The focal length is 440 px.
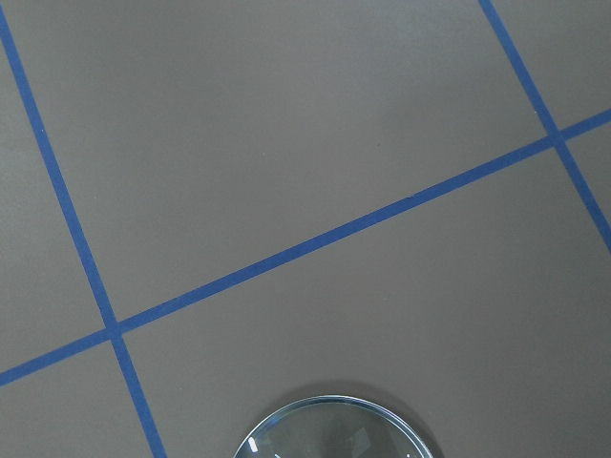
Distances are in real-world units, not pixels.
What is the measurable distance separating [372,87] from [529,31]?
14.3 cm

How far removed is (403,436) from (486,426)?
6.6cm

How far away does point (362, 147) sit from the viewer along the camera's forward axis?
14.66 inches

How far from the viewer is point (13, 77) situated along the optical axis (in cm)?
38.8

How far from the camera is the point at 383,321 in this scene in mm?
357

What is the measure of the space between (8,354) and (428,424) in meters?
0.344

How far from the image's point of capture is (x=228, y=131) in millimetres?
377

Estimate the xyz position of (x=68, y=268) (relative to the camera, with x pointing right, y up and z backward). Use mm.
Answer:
(-197, -31, -368)

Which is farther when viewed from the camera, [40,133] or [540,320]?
[40,133]

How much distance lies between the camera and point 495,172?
0.367m

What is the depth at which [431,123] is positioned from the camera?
0.373 metres

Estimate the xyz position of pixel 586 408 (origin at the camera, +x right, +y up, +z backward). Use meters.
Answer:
(0.219, -0.139, -0.344)

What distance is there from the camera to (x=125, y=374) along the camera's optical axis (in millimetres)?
358

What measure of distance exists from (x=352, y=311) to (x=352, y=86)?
0.190m

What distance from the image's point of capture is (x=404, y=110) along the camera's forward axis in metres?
0.375

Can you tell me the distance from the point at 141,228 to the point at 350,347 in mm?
199

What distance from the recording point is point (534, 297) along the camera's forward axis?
1.164 feet

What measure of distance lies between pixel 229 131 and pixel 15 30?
0.710 feet

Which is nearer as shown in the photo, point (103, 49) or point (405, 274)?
point (405, 274)

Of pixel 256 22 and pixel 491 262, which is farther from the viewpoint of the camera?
pixel 256 22

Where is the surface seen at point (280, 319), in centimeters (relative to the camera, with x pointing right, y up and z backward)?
(-2.1, -7.2, -36.0)
